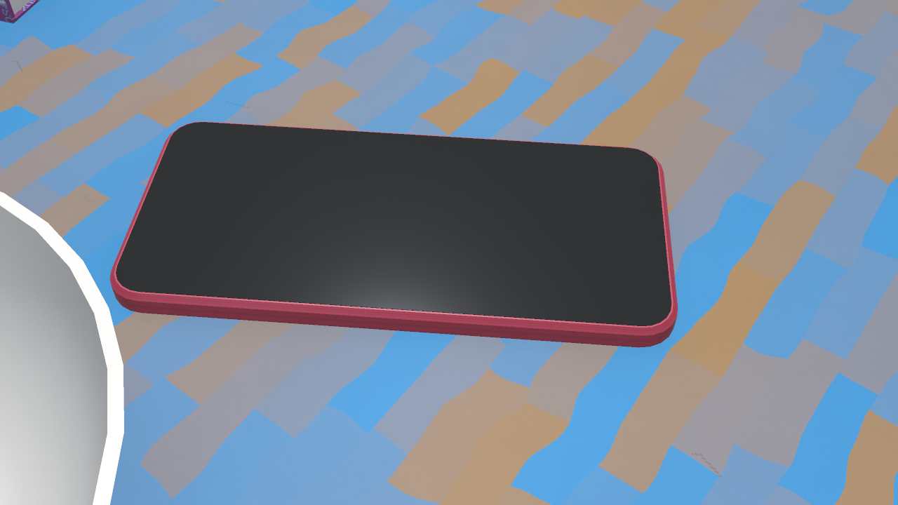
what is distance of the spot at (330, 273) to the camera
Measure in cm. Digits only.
26.8
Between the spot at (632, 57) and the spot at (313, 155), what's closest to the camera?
spot at (313, 155)
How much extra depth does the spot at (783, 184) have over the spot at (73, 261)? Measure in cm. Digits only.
10.0
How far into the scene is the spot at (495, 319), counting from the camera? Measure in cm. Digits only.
25.8
